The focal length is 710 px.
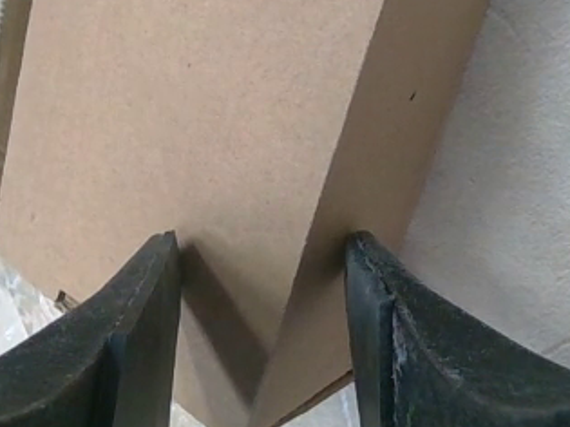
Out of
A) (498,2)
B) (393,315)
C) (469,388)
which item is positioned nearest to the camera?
(469,388)

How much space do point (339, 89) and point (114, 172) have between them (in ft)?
0.198

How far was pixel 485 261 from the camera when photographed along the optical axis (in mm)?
165

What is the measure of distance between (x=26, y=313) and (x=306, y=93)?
189 mm

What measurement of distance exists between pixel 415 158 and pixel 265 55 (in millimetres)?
46

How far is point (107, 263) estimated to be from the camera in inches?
6.38

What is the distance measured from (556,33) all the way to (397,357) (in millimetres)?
92

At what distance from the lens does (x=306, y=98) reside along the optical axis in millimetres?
125

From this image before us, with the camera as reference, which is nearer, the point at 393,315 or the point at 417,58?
the point at 393,315

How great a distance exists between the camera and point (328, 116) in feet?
0.403

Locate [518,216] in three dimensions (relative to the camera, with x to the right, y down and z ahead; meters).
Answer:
(0.052, 0.000, 0.159)

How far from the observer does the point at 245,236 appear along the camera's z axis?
0.451 feet

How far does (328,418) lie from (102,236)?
0.266 feet

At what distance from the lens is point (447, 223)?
0.169 meters

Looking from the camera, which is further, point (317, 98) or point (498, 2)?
point (498, 2)

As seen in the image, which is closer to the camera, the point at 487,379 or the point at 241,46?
the point at 487,379

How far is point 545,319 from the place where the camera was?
0.521 ft

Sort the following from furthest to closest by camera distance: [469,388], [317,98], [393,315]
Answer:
[317,98] → [393,315] → [469,388]

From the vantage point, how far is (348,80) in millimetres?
120

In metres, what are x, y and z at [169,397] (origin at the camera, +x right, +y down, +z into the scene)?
(-0.016, 0.025, 0.098)

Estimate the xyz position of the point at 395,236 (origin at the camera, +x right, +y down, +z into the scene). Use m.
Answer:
(0.026, 0.005, 0.169)

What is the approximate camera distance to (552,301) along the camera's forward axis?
15.7 cm
